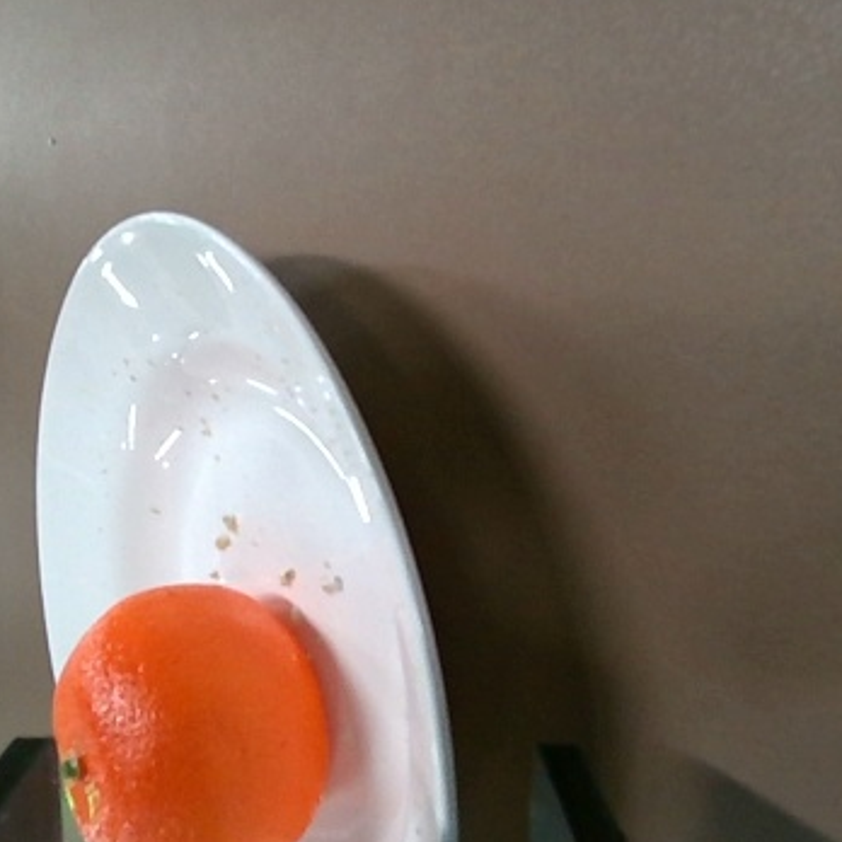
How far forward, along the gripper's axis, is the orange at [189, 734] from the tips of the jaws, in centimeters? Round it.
About 4 cm, forward only.
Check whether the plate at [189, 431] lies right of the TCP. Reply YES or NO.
NO
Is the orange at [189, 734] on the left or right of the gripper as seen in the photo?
Going by the photo, left.
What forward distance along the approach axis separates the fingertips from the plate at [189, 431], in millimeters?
Roughly 119 mm.
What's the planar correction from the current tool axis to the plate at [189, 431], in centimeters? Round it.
Move 4 cm to the left and 5 cm up.
